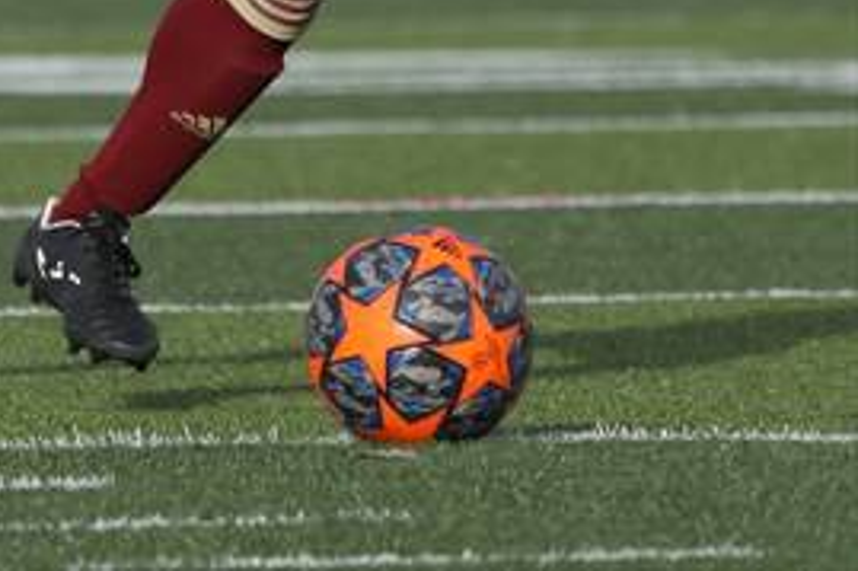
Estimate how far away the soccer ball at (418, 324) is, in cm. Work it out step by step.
Opposite edges: (304, 338), (532, 338)
Actual size ≈ 29.7 cm
Apparent size = 532 - 304 = 228 px
Focal length ≈ 9380 px
Depth = focal length * actual size / apparent size = 9380 * 29.7 / 228 = 1221.9 cm
